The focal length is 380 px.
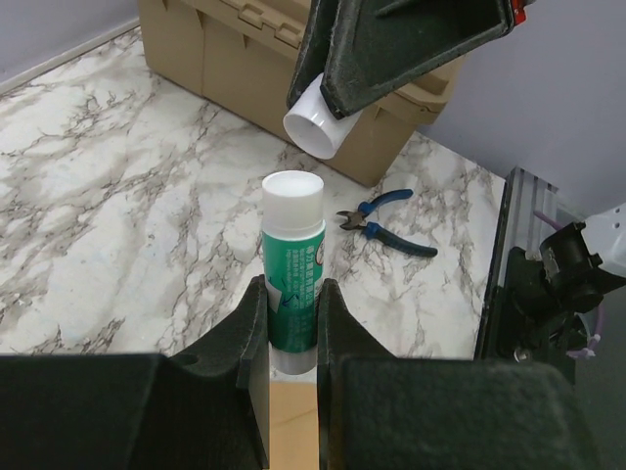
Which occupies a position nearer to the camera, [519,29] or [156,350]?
[156,350]

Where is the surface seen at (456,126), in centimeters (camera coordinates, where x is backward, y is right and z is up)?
(-72.9, 26.7, 21.6)

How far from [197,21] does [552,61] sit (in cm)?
52.9

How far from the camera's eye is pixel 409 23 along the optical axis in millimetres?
131

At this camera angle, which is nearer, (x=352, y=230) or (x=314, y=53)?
(x=314, y=53)

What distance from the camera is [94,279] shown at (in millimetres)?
405

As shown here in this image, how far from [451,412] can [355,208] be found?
545 mm

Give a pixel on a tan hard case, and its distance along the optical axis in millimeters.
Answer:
(236, 50), 505 millimeters

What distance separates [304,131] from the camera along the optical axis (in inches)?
4.90

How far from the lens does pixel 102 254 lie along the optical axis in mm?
423

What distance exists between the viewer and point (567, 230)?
45.7 cm

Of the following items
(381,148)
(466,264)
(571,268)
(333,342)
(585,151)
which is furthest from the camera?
(585,151)

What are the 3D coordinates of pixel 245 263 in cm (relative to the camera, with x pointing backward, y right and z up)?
(-46.7, -8.5, -2.9)

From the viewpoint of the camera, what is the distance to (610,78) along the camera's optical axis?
57.5cm

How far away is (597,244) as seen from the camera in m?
0.423

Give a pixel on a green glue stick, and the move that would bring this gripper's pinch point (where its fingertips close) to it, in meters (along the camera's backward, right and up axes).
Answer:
[294,265], offset (0.034, 0.000, 0.011)

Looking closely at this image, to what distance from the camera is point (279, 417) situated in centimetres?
9.3

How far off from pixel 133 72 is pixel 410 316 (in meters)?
0.555

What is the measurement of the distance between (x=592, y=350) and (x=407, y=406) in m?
0.652
